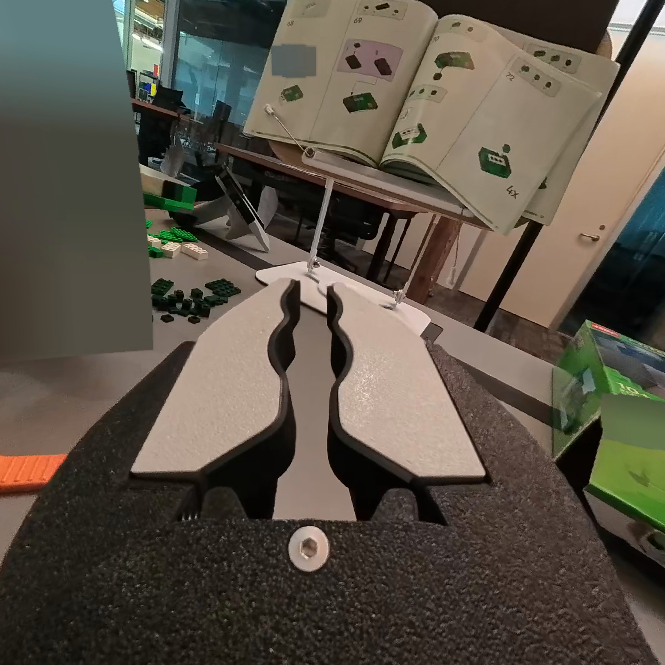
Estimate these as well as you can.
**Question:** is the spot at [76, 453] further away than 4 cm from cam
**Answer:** Yes

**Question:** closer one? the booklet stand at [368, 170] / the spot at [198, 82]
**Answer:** I'd say the booklet stand at [368, 170].

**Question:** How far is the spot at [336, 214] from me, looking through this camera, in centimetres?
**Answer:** Close to 175.3 cm.

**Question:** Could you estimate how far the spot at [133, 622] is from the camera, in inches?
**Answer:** The camera is 1.7 in from the spot at [133, 622].

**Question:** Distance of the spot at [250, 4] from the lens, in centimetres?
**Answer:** It's 391.3 cm away.

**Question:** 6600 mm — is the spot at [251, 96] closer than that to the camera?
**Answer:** Yes

